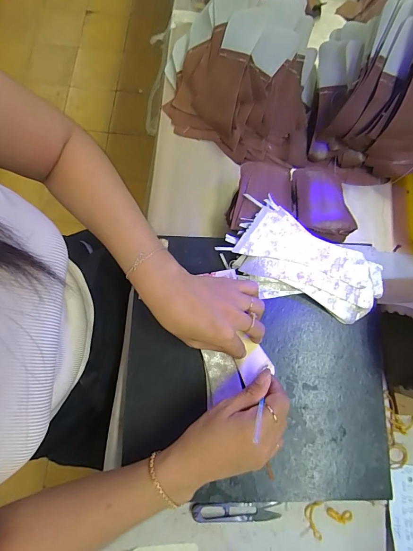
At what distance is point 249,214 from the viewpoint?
1.234ft

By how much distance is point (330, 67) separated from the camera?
0.431 meters

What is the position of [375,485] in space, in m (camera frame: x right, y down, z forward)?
(0.188, 0.234, 0.354)

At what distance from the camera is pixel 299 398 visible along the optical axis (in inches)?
14.71

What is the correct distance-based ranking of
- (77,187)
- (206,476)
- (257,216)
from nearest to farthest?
(206,476) < (77,187) < (257,216)

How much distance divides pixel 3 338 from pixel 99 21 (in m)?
1.661

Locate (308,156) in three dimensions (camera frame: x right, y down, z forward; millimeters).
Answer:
(148, -172, 460)

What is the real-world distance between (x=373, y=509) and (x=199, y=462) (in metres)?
0.237

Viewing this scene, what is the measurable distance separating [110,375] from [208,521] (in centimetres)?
20.3

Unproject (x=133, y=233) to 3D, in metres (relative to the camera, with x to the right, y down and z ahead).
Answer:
(-0.075, -0.043, 0.325)

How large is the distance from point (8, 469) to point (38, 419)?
1.41 inches

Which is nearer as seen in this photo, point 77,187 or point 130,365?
point 77,187

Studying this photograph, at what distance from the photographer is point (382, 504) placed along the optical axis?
372mm

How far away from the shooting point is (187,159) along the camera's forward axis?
0.470m

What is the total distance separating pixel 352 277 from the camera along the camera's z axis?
377 millimetres

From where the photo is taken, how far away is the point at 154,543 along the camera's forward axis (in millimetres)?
359

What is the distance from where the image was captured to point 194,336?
0.316 meters

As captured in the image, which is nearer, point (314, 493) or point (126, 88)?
point (314, 493)

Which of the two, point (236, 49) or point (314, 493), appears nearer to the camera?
point (314, 493)

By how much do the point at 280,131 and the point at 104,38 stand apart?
135.4cm

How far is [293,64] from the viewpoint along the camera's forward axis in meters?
0.434

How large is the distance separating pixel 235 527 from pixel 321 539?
98 millimetres

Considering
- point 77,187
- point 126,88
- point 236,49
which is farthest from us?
point 126,88
